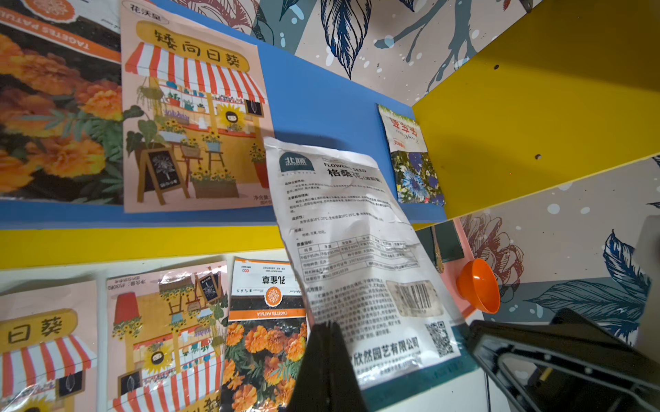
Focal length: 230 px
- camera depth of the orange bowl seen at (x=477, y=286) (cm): 55.0
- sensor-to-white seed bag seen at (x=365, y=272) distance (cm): 12.7
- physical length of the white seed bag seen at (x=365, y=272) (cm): 16.0
